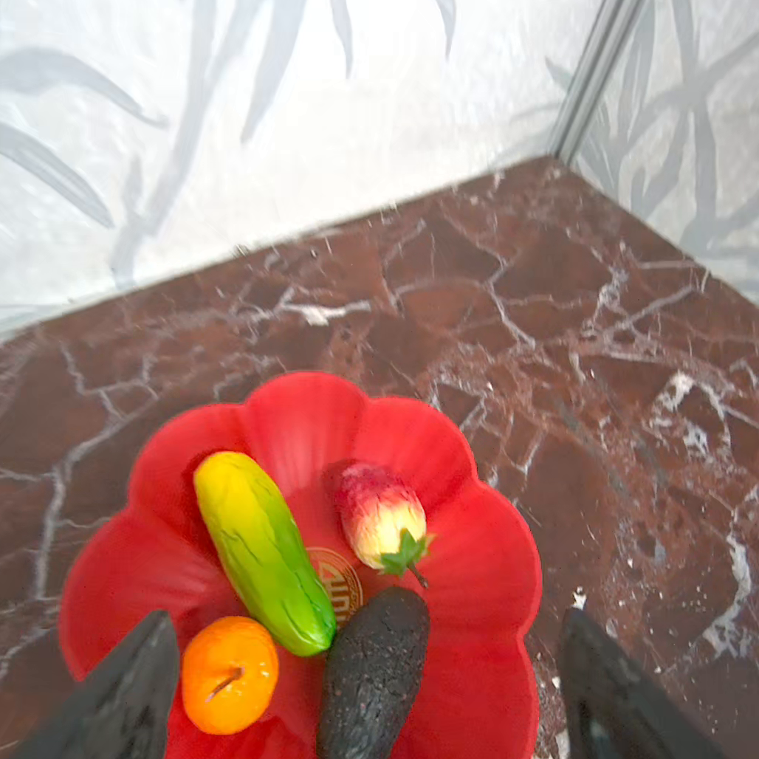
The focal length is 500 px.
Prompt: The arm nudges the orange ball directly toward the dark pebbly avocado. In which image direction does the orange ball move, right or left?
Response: right

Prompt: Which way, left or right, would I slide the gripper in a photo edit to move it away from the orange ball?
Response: right

